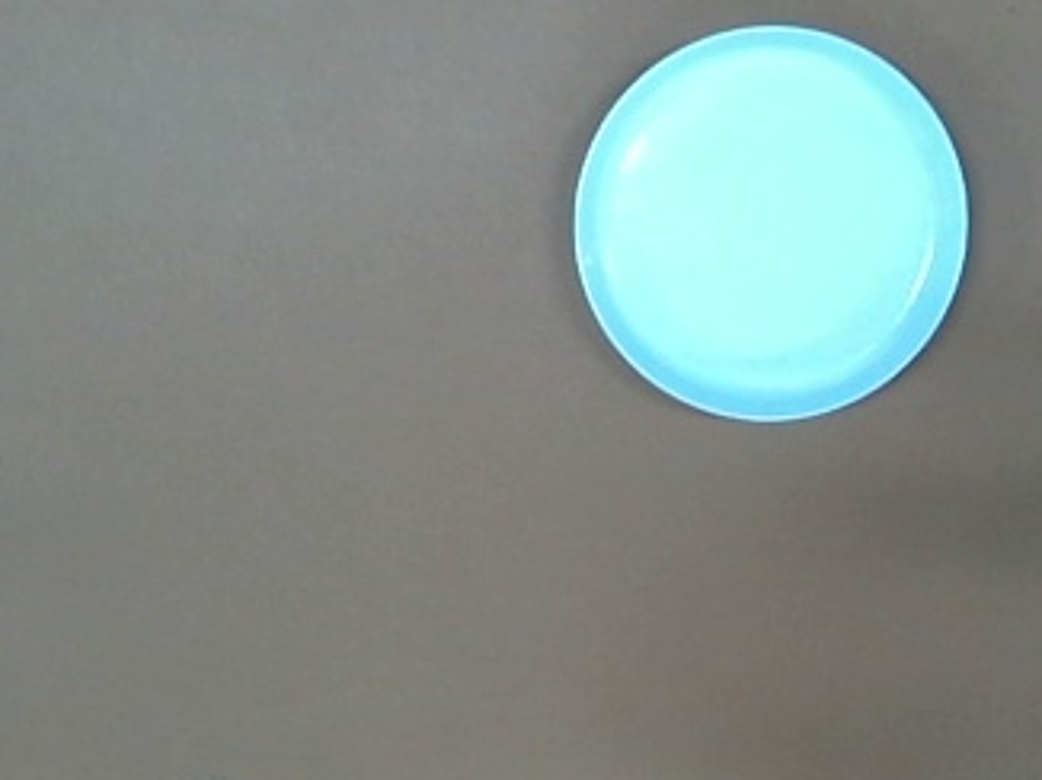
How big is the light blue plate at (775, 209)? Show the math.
True span ≈ 18.5 cm
Edge pixels: (771, 27), (771, 420)
Span in pixels = 420 - 27 = 393 px
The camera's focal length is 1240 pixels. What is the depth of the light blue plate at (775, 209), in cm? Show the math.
Depth = focal length × true span / span in pixels = 1240 × 18.5 / 393 = 58.4 cm
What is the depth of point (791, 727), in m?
0.645
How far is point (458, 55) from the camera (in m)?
0.594
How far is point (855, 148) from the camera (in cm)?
58.7
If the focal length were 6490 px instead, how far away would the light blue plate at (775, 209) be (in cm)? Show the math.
Depth = focal length × true span / span in pixels = 6490 × 18.5 / 393 = 305.5 cm
